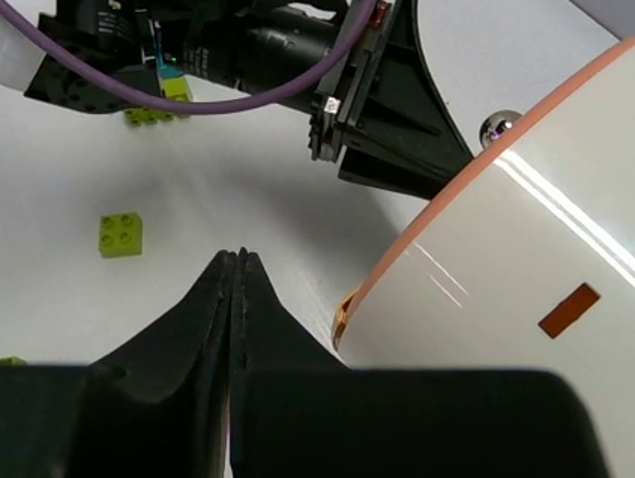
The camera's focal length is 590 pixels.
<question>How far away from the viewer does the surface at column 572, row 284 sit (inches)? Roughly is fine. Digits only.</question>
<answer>8</answer>
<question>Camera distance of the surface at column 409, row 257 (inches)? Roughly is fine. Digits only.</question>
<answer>9</answer>
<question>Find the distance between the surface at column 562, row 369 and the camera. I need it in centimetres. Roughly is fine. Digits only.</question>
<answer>21</answer>
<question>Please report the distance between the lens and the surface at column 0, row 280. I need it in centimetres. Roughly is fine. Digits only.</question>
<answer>49</answer>
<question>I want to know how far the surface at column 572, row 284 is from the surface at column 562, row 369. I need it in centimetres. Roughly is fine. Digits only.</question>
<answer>3</answer>
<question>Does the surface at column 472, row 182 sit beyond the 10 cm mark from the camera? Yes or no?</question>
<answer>yes</answer>
